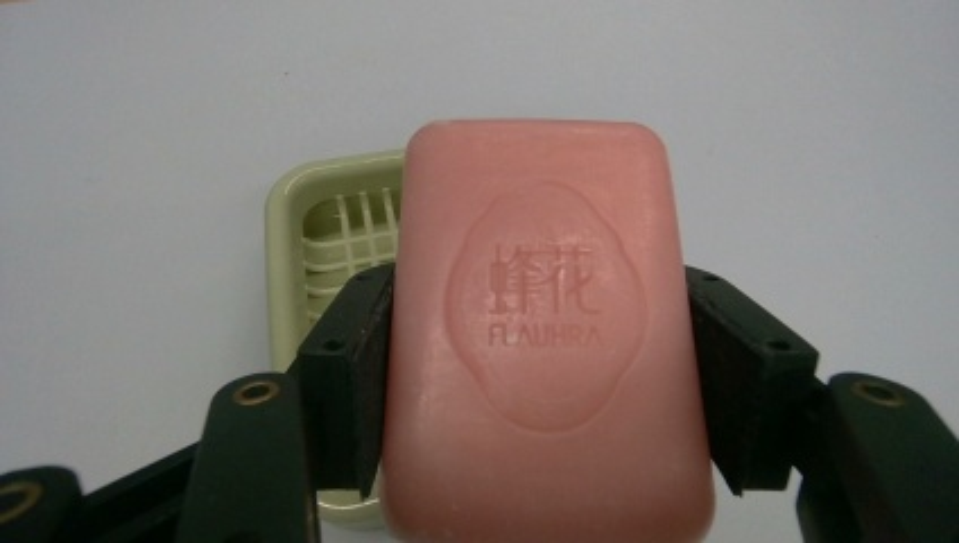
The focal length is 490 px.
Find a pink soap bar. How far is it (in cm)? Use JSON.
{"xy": [543, 440], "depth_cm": 7.3}
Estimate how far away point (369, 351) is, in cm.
7.4
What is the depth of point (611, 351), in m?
0.077
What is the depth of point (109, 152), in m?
0.216
